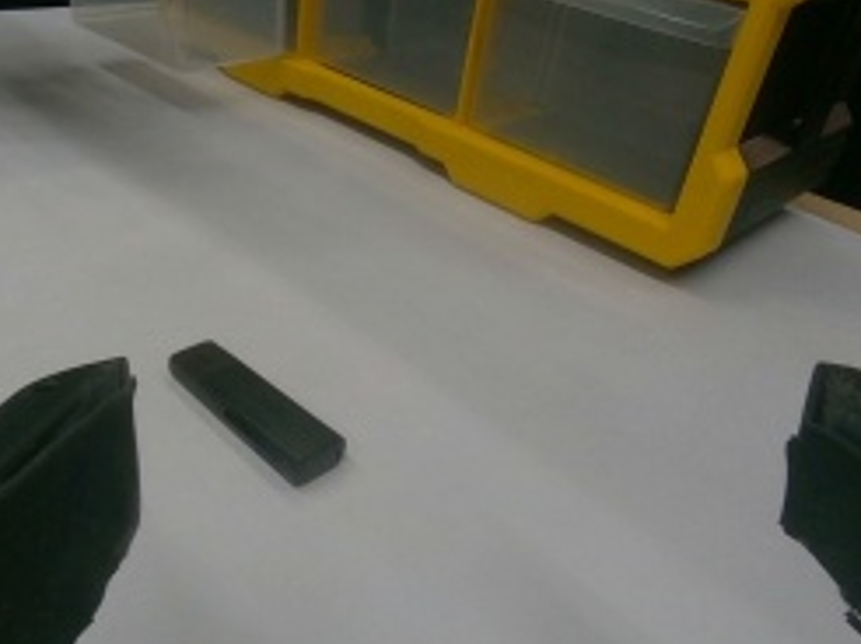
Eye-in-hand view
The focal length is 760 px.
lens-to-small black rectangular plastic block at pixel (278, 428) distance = 0.20 meters
